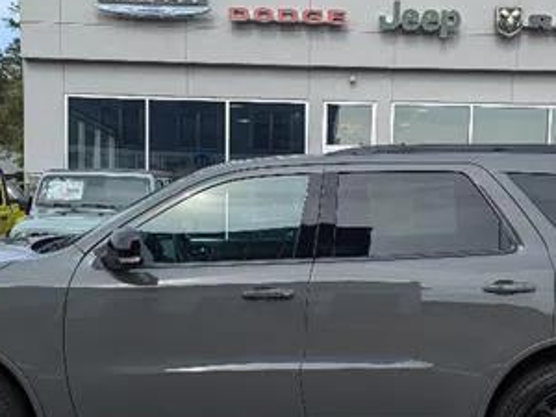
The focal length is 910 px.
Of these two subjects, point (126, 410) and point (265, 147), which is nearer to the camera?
point (126, 410)

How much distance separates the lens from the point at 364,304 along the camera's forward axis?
4302 mm

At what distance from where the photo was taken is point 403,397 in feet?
14.1

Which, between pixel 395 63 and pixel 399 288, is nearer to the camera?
pixel 399 288

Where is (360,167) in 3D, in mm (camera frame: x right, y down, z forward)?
(416, -203, 4602)

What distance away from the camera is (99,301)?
14.1ft

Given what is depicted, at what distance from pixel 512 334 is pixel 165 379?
167 cm

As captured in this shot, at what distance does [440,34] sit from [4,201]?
1050 centimetres

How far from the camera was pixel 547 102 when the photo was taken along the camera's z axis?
1970cm

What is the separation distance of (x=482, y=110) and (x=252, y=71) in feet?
16.5

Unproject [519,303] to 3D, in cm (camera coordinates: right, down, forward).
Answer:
(116, 45, 430)

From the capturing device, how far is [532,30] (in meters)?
19.5

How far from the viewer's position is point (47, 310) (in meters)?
4.31

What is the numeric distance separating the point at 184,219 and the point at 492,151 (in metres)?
1.63

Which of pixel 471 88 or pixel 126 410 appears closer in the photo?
pixel 126 410

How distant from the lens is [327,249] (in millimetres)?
4424

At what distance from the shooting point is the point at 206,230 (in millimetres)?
4481

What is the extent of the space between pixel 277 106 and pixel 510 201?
15.4 meters

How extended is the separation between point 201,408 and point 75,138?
52.9 feet

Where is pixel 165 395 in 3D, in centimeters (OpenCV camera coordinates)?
(-54, 90, 431)

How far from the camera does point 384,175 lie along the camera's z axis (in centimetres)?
459
